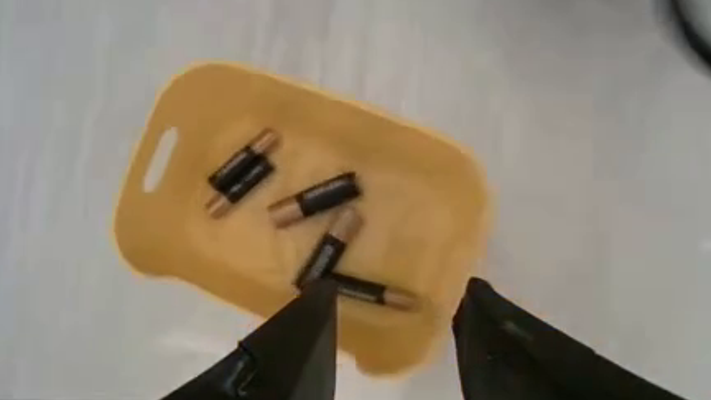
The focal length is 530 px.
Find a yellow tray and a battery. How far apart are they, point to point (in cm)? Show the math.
Yellow tray: pixel (415, 251), depth: about 27.0 cm
Battery: pixel (338, 190), depth: about 26.7 cm
Offset across the image: about 5.0 cm
Depth offset = 27.0 - 26.7 = 0.3 cm
Straight-line distance = sqrt(offset across the image^2 + depth offset^2) = sqrt(5.0^2 + 0.3^2) = 5.0 cm
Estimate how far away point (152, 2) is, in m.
0.307
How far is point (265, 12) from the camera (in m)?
0.296
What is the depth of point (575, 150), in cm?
26.5
